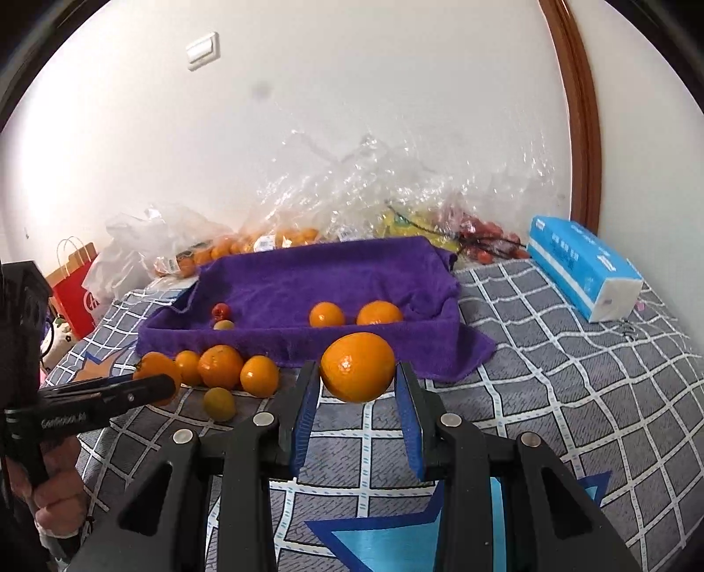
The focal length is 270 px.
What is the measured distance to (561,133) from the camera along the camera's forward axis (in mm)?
368

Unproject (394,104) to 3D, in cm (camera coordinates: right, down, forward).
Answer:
(6.9, -36.0, 40.3)

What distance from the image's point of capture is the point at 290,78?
386 millimetres

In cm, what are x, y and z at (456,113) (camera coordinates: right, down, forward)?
(18.4, -35.0, 39.6)

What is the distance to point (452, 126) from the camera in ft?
1.345

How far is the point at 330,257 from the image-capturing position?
0.387 m

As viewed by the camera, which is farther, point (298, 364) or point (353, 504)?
point (298, 364)

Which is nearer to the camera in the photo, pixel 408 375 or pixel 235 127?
pixel 408 375

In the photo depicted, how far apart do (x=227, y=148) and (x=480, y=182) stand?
20.66 inches

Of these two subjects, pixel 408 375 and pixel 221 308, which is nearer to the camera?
pixel 408 375

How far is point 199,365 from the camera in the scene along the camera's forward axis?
20.2 centimetres

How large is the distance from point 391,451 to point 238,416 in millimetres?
120

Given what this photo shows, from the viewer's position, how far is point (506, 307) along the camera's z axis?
0.255 metres

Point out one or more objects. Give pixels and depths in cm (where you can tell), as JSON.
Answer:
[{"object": "plain white wall", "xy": [352, 110], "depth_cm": 41.6}, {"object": "white rectangular wall switch", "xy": [203, 49]}]

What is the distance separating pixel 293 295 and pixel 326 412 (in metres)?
0.185

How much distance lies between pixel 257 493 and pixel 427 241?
0.347 metres

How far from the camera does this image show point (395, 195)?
0.398 meters

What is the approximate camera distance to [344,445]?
6.02 inches
